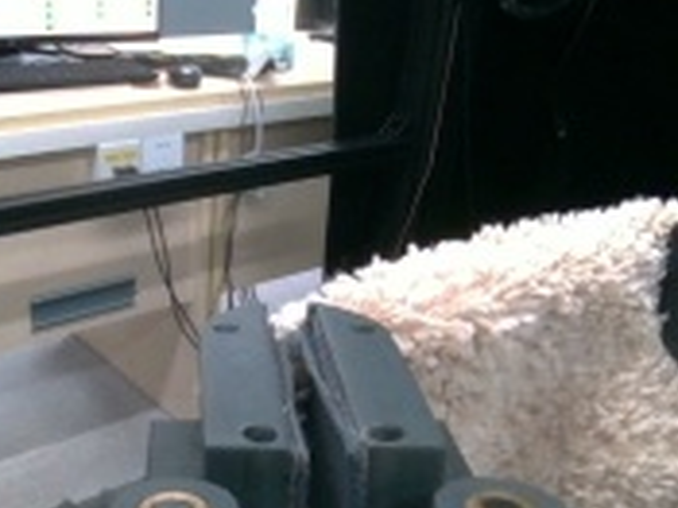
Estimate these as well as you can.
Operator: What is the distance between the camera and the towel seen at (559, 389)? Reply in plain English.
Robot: The towel seen at (559, 389) sits about 0.17 meters away.
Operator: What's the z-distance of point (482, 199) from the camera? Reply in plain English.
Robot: Looks like 1.50 meters.
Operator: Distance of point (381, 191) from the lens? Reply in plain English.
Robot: Close to 1.45 meters.
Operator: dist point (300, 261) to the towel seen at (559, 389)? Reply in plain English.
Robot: approx 1.63 meters
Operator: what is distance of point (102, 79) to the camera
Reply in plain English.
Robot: The depth is 1.49 meters.
